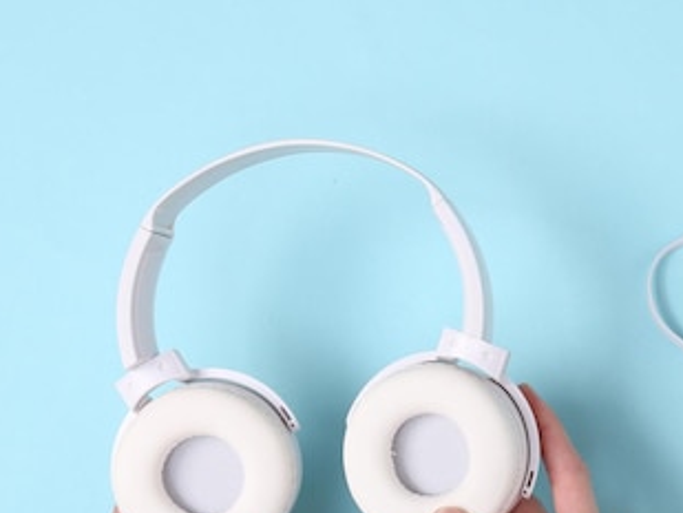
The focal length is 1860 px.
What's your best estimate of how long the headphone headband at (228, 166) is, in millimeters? 135 millimeters
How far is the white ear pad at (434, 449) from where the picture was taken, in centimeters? 74.1 centimeters
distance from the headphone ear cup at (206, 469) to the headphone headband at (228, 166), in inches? 4.8 inches
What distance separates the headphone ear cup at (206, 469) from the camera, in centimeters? 74.3 centimeters
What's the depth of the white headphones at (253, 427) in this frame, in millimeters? 732 millimeters
